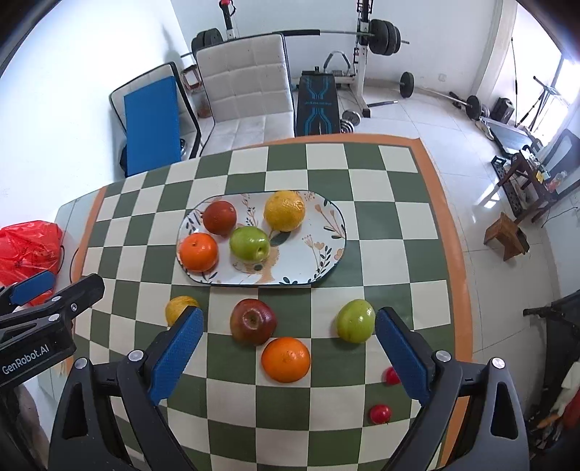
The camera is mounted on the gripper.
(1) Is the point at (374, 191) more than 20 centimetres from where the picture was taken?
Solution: Yes.
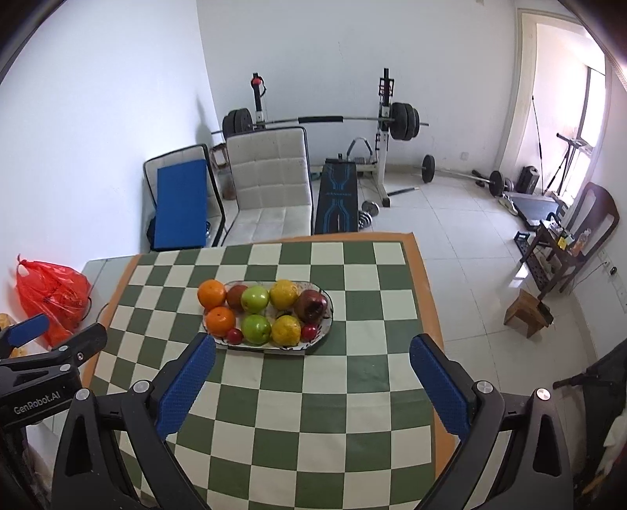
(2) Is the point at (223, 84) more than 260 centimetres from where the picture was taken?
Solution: No.
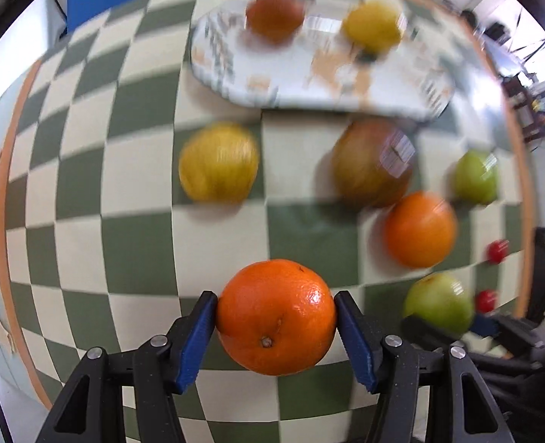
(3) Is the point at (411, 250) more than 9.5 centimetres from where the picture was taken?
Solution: Yes.
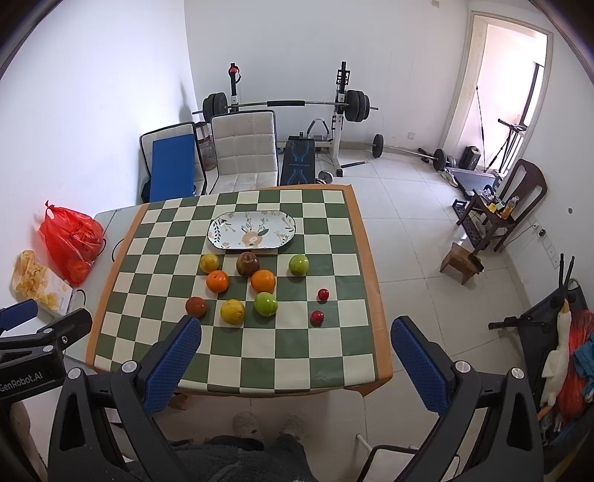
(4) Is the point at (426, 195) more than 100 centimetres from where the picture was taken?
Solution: Yes.
